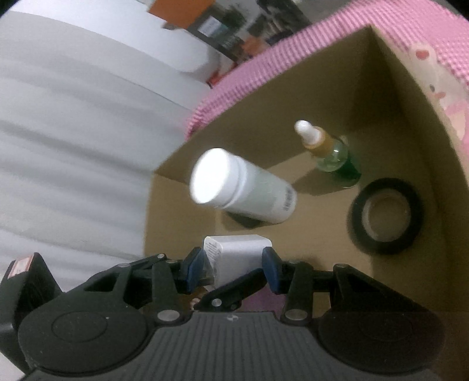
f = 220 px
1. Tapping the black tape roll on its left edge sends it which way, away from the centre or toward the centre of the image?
away from the centre
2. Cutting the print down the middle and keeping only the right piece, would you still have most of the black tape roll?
yes
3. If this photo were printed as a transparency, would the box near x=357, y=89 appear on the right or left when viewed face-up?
right
